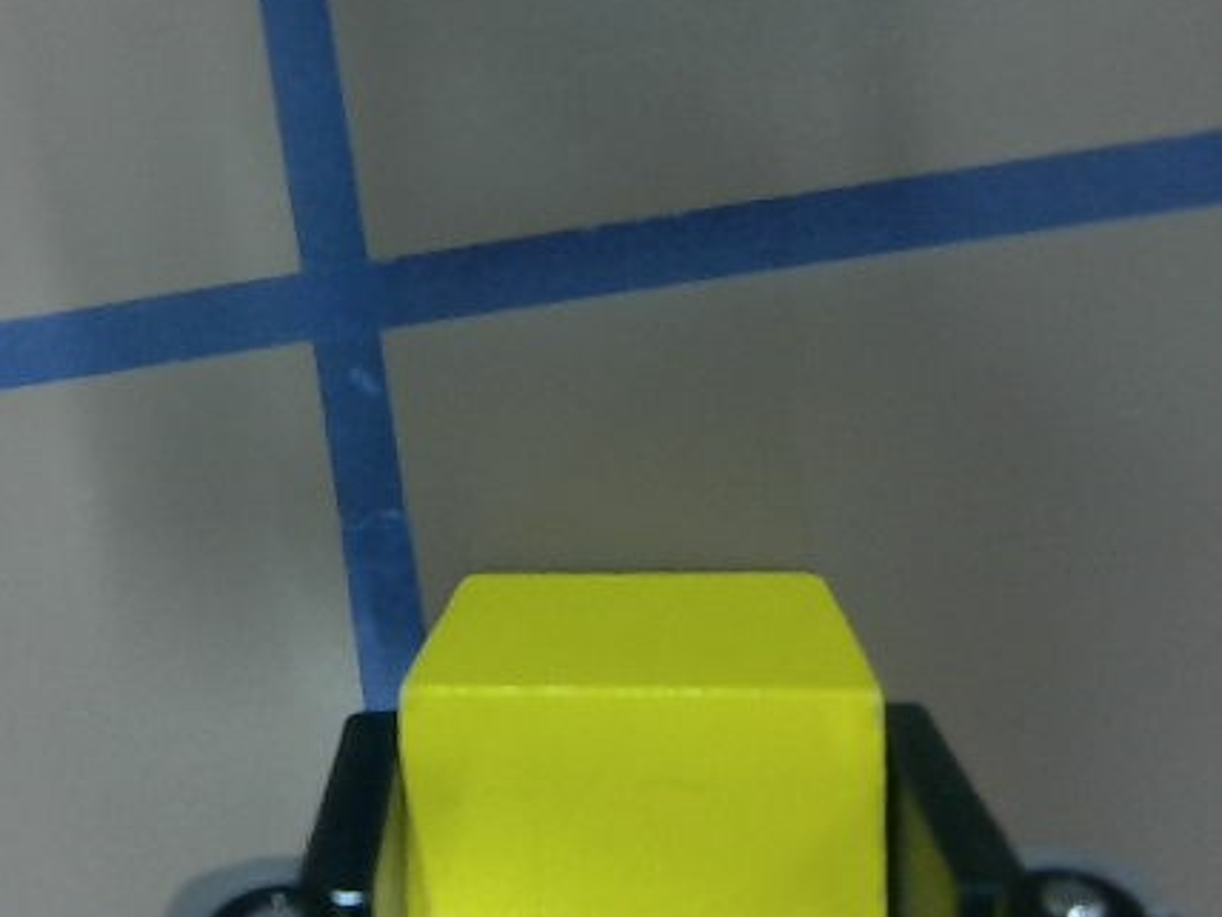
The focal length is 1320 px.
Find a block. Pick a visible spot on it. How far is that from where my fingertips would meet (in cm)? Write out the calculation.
Where the fingertips would meet: at (633, 780), depth ≈ 16.0 cm
Block: at (646, 755), depth ≈ 13.3 cm
Ahead = object depth − fingertip depth = 13.3 − 16.0 = -2.7 cm
Right of the fingertips ≈ -0.1 cm
Down from the fingertips ≈ -1.2 cm
Distance = √(ahead² + right² + down²) = √((-2.7)² + (-0.1)² + (-1.2)²) = 3.0 cm
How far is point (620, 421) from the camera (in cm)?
18.5
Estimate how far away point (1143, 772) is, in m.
0.180
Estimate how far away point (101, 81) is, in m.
0.191
